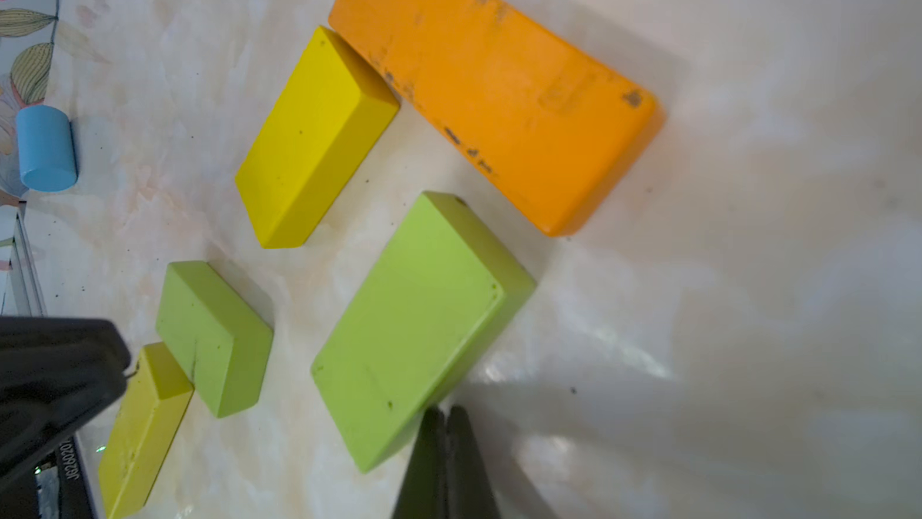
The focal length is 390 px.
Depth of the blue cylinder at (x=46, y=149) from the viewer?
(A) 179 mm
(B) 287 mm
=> (B)
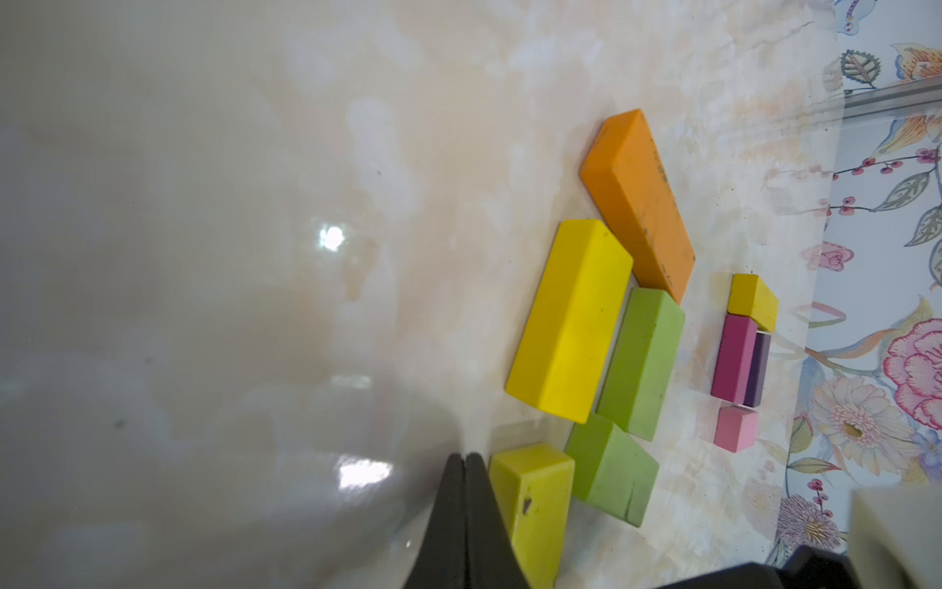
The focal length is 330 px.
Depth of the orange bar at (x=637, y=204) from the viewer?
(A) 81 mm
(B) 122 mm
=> (B)
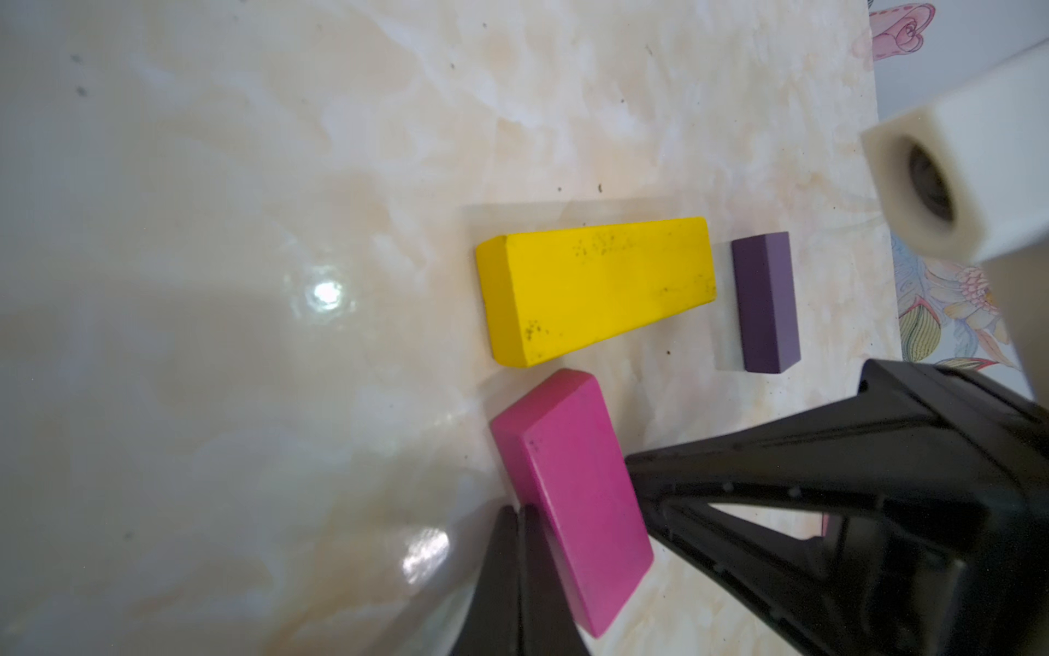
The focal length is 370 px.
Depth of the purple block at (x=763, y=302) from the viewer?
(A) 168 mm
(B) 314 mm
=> (A)
